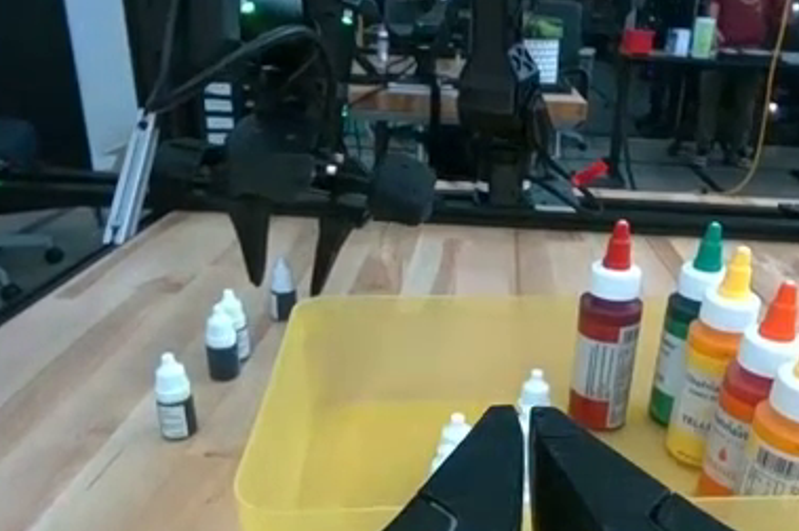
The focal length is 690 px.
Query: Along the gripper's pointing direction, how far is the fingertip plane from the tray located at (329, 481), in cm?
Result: 20.4
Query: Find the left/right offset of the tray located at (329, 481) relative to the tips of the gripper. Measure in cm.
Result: left 8.2
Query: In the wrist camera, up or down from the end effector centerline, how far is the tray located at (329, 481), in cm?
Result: down 14.1
